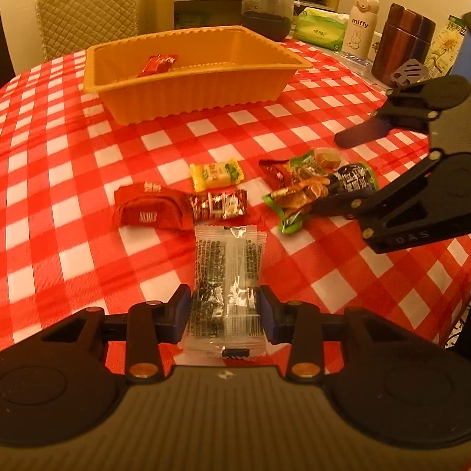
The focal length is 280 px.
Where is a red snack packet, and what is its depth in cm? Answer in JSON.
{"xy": [146, 204], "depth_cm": 19.9}
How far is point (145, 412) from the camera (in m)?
0.045
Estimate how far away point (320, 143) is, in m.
0.301
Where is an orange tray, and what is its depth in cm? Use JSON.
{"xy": [204, 83], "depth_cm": 27.9}
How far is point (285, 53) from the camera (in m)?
0.325
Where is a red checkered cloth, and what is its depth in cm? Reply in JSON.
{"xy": [31, 249], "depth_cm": 19.4}
